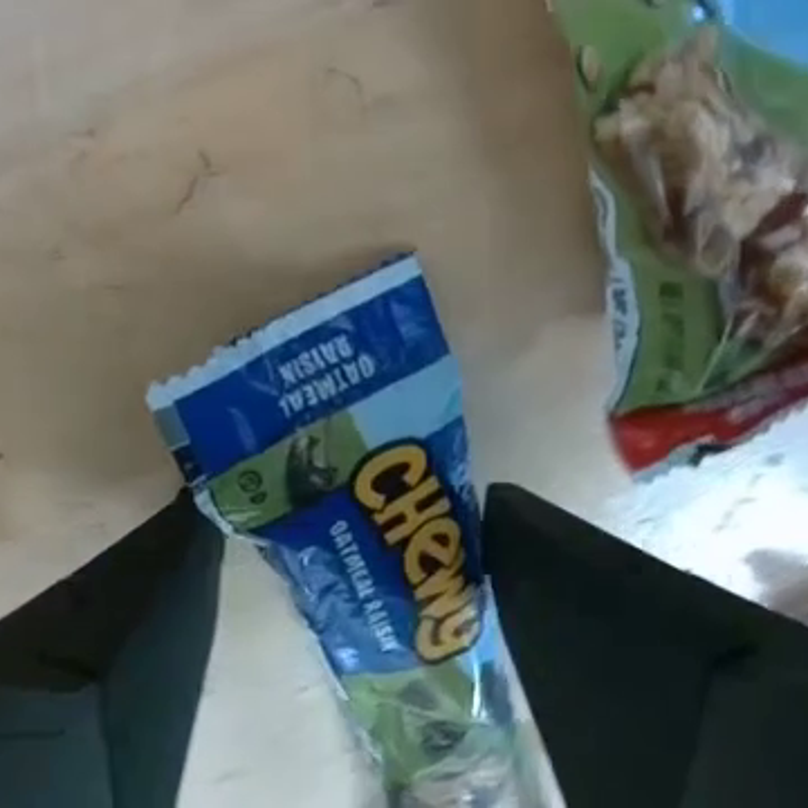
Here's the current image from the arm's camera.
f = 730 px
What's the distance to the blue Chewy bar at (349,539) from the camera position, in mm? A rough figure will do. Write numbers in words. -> eighty-five millimetres
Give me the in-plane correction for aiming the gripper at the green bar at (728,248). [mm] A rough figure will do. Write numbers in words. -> thirty-eight millimetres to the right, forty-three millimetres up
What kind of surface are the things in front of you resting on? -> They are on a pale, light brown surface that looks like wood.
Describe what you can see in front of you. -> A blue and green Chewy oatmeal raisin bar in its wrapper sits between your two black gripper fingers. At the upper right is part of another snack package, mostly green with a red end and a picture of a grainy, nutty food. Both are over a pale brown surface, with a bright patch of light at the right.
